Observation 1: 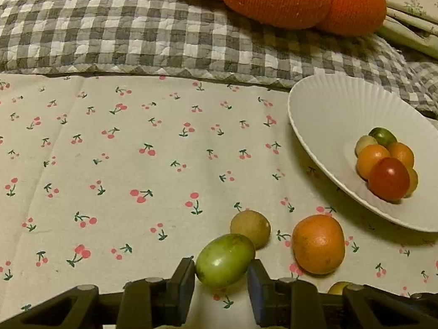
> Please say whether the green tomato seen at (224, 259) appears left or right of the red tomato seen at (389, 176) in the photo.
Left.
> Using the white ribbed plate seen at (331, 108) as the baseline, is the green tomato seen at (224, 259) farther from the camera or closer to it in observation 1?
Closer.
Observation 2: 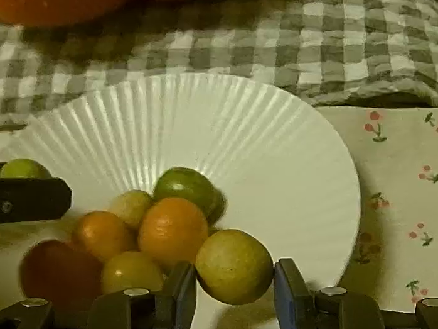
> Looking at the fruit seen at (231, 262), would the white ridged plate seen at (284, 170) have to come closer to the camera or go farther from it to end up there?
Closer.
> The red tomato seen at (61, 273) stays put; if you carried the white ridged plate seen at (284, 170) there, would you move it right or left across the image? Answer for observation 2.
Left.
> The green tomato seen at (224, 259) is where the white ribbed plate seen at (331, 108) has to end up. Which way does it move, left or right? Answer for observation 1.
Left.
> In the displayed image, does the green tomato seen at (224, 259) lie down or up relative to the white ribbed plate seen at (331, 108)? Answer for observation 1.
Down.
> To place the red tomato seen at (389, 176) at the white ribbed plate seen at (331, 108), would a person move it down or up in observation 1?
Up.
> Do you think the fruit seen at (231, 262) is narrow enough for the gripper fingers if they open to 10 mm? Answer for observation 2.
No.
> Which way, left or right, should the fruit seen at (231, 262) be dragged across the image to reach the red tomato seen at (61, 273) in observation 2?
Left.
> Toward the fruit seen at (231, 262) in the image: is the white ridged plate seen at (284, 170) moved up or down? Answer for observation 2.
Down.
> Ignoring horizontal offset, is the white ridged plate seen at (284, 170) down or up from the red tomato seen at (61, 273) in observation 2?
Up.
